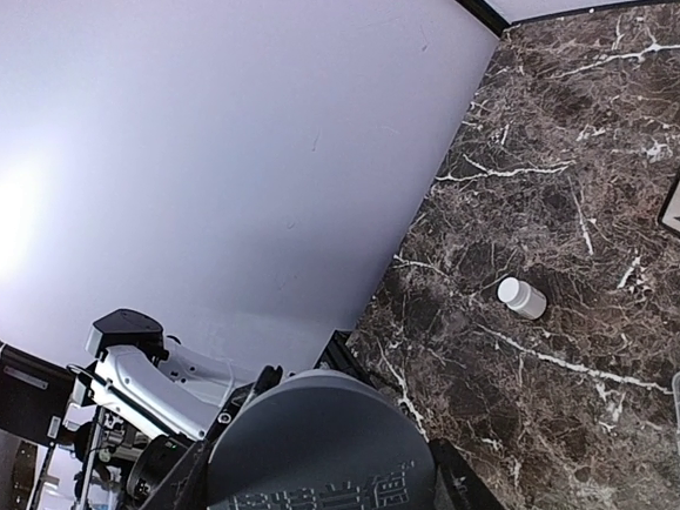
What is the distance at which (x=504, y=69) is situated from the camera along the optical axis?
635 mm

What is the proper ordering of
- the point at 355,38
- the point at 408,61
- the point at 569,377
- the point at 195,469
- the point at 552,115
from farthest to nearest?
the point at 408,61, the point at 355,38, the point at 552,115, the point at 569,377, the point at 195,469

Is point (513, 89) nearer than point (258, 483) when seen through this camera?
No

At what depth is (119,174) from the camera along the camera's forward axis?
58.1cm

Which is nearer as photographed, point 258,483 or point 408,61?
point 258,483

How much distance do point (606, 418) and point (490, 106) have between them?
53.0cm

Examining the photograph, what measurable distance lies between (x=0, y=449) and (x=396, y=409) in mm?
5179

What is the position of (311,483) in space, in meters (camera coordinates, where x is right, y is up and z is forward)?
(-0.005, -0.048, 0.075)

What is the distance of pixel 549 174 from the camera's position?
480 mm

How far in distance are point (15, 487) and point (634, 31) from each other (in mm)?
5277

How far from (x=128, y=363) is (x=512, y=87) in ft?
2.234

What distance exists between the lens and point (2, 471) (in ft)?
9.348

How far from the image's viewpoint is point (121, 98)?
0.546m

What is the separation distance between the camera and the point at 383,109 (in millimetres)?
700

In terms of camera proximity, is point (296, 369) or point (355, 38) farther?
point (296, 369)

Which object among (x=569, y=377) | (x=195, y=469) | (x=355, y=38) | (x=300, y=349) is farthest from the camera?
(x=300, y=349)

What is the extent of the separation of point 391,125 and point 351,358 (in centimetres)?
43.4

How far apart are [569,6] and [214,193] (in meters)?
0.700

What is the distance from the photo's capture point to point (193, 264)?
669 mm

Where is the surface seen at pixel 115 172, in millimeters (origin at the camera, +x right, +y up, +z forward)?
(-365, 137, 578)

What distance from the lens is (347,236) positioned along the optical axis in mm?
748

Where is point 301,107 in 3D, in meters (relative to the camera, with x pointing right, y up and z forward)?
(-0.064, 0.251, 0.652)

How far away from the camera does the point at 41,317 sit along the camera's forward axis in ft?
1.948
